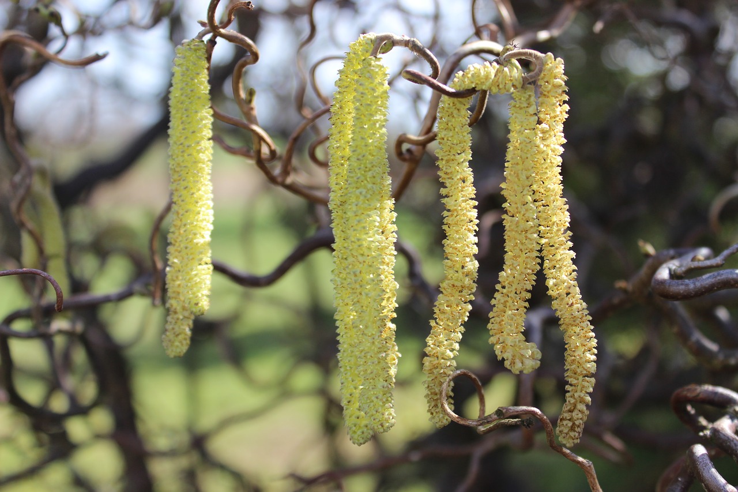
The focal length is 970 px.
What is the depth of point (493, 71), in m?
0.144
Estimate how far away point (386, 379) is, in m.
0.148
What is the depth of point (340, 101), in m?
0.149
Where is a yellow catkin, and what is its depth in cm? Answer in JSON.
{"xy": [364, 244], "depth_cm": 14.5}
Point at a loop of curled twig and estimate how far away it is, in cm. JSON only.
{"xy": [513, 420], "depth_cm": 15.2}
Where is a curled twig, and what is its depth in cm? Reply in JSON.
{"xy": [408, 44], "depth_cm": 14.9}
